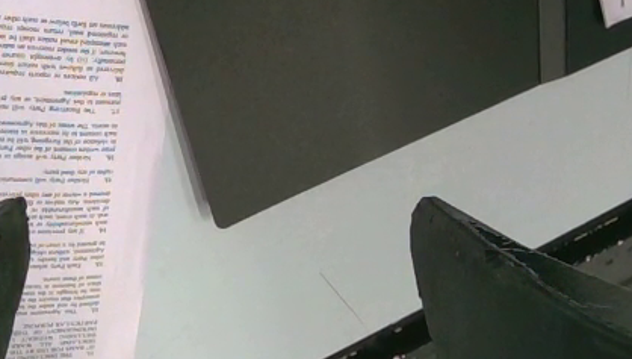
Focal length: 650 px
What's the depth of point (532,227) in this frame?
512 mm
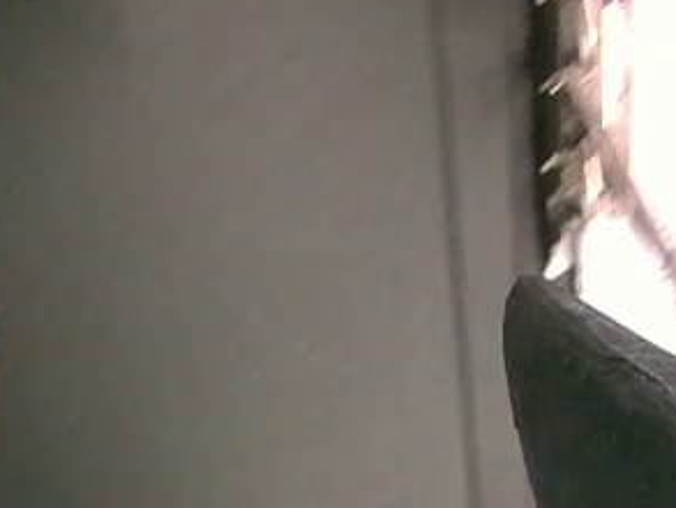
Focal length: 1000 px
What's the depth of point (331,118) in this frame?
237 mm
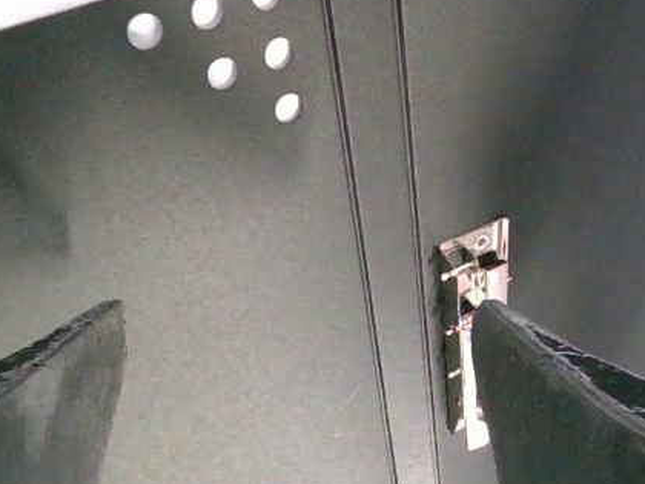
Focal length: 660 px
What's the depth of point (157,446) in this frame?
205 mm
